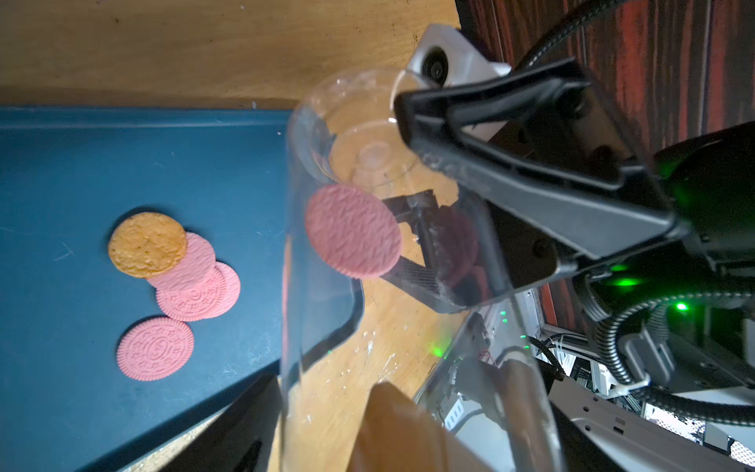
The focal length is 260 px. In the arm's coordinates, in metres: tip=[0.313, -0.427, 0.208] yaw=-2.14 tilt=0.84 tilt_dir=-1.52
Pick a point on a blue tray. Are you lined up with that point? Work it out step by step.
Blue tray: at (92, 164)
Where the gripper would land if lowered straight down: (243, 296)
Gap right in the picture ≈ -0.088 m
Gap up in the picture ≈ 0.095 m
Picture right, in the arm's axes = (cos(yaw), sin(yaw)) = (cos(-2.14), sin(-2.14)) = (-0.539, -0.842)
Picture up, in the arm's axes = (-sin(yaw), cos(yaw)) = (0.842, -0.539)
Move = gap right × picture right + gap up × picture up = -0.088 × (-0.539, -0.842) + 0.095 × (0.842, -0.539) = (0.127, 0.023) m
New position = tip + move = (0.313, -0.427) + (0.127, 0.023) = (0.440, -0.404) m
Length of the move = √(0.127² + 0.023²) = 0.129 m
Lined up (within 0.02 m)? 0.129 ≥ 0.02, so no
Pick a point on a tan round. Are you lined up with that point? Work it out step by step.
Tan round: at (148, 240)
Where the gripper would land if lowered straight down: (243, 296)
Gap right in the picture ≈ -0.063 m
Gap up in the picture ≈ 0.048 m
Picture right, in the arm's axes = (cos(yaw), sin(yaw)) = (cos(-2.14), sin(-2.14)) = (-0.539, -0.842)
Picture up, in the arm's axes = (-sin(yaw), cos(yaw)) = (0.842, -0.539)
Move = gap right × picture right + gap up × picture up = -0.063 × (-0.539, -0.842) + 0.048 × (0.842, -0.539) = (0.074, 0.027) m
New position = tip + move = (0.313, -0.427) + (0.074, 0.027) = (0.387, -0.400) m
Length of the move = √(0.074² + 0.027²) = 0.079 m
Lined up (within 0.02 m)? 0.079 ≥ 0.02, so no
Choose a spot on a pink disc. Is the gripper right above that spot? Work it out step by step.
Pink disc: at (155, 348)
Where the gripper would land if lowered straight down: (243, 296)
Gap right in the picture ≈ -0.059 m
Gap up in the picture ≈ -0.026 m
Picture right, in the arm's axes = (cos(yaw), sin(yaw)) = (cos(-2.14), sin(-2.14)) = (-0.539, -0.842)
Picture up, in the arm's axes = (-sin(yaw), cos(yaw)) = (0.842, -0.539)
Move = gap right × picture right + gap up × picture up = -0.059 × (-0.539, -0.842) + (-0.026) × (0.842, -0.539) = (0.010, 0.064) m
New position = tip + move = (0.313, -0.427) + (0.010, 0.064) = (0.323, -0.363) m
Length of the move = √(0.010² + 0.064²) = 0.065 m
Lined up (within 0.02 m)? 0.065 ≥ 0.02, so no
